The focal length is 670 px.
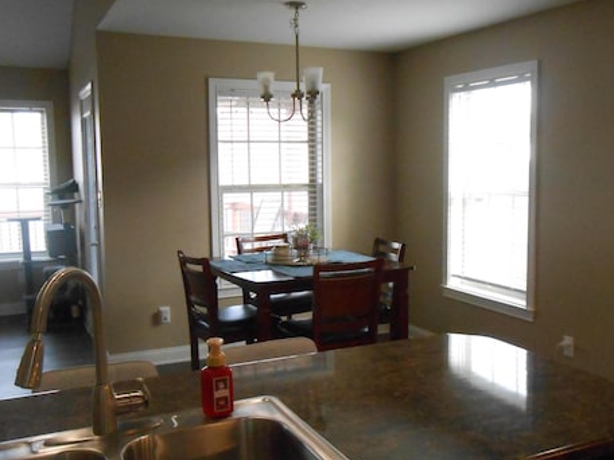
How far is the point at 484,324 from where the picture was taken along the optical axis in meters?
4.61

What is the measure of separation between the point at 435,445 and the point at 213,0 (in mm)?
3120

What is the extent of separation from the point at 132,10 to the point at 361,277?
210 centimetres

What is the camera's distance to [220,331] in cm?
386

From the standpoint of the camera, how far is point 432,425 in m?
1.42

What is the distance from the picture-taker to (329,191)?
18.0 feet

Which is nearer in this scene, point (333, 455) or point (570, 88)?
point (333, 455)

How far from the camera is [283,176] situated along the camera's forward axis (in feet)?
17.6

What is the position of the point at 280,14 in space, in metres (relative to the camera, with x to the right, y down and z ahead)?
(-0.16, -1.32, 4.14)

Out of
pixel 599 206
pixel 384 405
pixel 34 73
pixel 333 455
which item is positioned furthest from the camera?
pixel 34 73

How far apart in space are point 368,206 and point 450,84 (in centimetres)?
127

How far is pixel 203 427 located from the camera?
4.86 ft

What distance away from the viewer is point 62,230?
254 inches

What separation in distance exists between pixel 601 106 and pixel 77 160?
4.90 metres

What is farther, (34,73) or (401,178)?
(34,73)

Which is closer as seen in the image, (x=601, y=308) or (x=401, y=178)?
(x=601, y=308)

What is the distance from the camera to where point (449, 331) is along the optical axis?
4963 mm

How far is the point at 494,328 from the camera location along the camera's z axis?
14.8 feet

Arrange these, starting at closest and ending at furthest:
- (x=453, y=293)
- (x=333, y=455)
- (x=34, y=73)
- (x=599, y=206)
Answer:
(x=333, y=455) < (x=599, y=206) < (x=453, y=293) < (x=34, y=73)

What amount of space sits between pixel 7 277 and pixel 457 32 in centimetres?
508

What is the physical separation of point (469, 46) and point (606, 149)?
143 cm

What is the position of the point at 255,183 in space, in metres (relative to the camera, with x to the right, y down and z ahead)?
(-0.40, -0.36, 5.28)

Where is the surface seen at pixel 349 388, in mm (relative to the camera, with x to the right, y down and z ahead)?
(107, 399, 1687)
